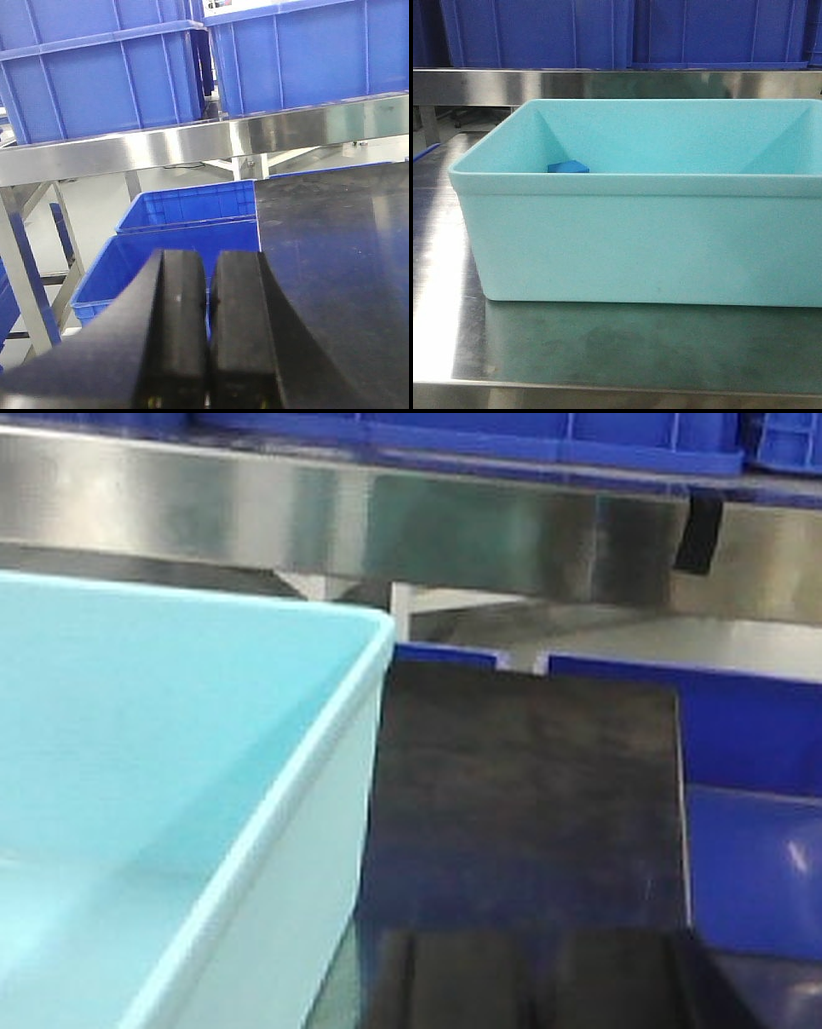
Q1. Can you tell how far the spot at pixel (317, 755) is from the camera? I need it in centimetres. Just the number.
A1. 31.0

Q2. Let me know the depth of the spot at pixel (535, 853). I need it in centimetres. Just the number.
A2. 47.3

Q3. How far away from the viewer does the spot at pixel (552, 419) sit? I need it in centimetres. Just the number.
A3. 76.7

Q4. I want to know how far the spot at pixel (363, 913) is from the camera. I need it in centimetres. Just the number.
A4. 43.3

Q5. Is the spot at pixel (808, 461) farther from the camera than the spot at pixel (646, 702)? (Y/N)
A5. Y

Q6. How far off is the spot at pixel (661, 891) from whoever took this picture? I need it in centimetres. Just the number.
A6. 45.0

